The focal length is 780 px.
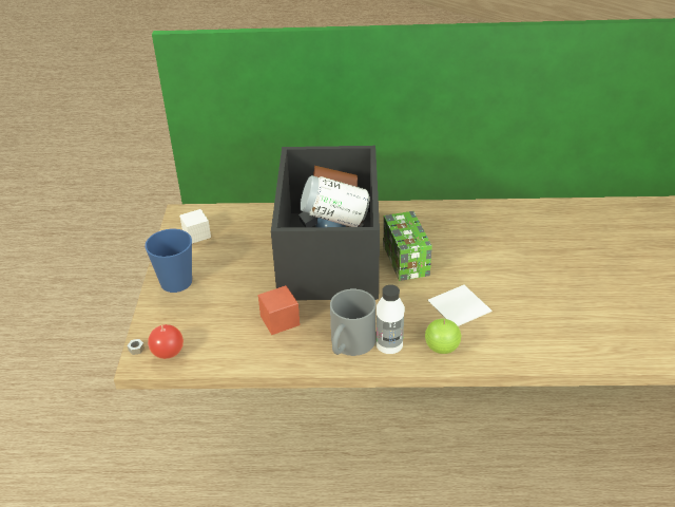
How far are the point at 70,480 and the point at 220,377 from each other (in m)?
0.889

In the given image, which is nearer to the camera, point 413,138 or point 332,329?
point 332,329

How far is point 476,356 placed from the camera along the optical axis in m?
1.400

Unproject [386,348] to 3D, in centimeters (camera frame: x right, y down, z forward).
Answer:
(8.8, 17.0, 140.1)

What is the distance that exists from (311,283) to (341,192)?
18.4 cm

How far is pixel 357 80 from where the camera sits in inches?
70.26

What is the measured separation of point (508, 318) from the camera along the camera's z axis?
1475 millimetres

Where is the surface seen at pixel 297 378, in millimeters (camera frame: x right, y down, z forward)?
(-70, 221, 1372)

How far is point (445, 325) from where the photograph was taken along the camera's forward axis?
4.522ft

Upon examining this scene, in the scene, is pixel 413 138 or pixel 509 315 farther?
pixel 413 138

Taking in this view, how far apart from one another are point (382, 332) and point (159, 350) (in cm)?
39.7

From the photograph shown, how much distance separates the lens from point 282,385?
138.3 cm

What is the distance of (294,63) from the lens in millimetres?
1759

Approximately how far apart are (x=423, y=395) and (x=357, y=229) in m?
0.934

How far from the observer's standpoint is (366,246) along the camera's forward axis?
1.442 m

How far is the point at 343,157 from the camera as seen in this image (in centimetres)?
166.0

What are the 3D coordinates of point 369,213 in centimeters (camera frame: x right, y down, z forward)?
(7.2, -8.9, 174.5)

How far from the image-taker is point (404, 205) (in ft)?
5.814

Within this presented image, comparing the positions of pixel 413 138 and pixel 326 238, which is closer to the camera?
pixel 326 238

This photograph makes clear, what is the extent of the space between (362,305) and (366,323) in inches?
2.79

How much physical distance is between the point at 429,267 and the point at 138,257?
1.475 metres
